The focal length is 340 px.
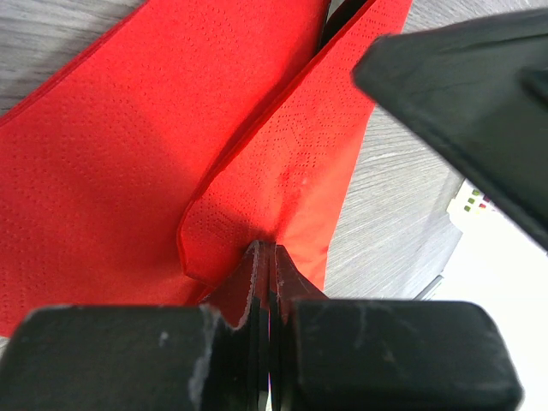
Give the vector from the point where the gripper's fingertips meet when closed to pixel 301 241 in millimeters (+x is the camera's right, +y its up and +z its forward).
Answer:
(17, 1, 20)

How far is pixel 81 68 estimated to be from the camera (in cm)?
7.1

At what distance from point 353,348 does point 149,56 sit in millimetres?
79

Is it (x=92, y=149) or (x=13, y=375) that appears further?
(x=92, y=149)

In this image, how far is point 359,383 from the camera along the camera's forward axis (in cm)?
2.9

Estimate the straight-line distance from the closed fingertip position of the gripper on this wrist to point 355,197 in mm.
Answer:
84

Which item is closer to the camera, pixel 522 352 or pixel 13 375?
pixel 13 375

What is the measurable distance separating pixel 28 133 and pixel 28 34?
1.9cm

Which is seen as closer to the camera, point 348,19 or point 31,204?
point 31,204

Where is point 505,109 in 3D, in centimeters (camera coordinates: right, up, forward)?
(5.2, 2.2, 7.5)

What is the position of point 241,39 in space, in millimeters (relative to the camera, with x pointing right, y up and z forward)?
(-10, 49, 97)

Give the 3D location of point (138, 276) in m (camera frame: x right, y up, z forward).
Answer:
(-0.045, -0.023, 0.110)

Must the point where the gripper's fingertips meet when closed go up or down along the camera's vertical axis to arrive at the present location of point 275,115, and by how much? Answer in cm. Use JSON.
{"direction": "up", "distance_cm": 5.0}

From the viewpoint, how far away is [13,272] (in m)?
0.082

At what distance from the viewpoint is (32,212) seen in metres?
0.078

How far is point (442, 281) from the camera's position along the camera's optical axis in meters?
0.720

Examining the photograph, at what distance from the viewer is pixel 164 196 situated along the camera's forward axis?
10.2 centimetres

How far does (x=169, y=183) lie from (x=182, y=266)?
0.034m

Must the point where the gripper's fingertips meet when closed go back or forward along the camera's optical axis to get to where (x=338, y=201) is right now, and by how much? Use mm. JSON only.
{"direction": "forward", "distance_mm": 30}

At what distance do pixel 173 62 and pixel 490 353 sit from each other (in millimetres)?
87

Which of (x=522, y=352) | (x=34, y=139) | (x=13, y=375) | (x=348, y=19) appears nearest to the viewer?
(x=13, y=375)

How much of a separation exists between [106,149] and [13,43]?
27 mm

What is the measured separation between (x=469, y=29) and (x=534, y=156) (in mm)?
32

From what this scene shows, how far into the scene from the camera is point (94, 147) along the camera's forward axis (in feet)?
0.265

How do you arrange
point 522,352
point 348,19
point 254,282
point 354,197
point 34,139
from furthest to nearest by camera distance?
point 522,352
point 354,197
point 348,19
point 254,282
point 34,139

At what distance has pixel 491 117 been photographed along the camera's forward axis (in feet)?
0.252

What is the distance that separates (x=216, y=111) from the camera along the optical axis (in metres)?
0.102
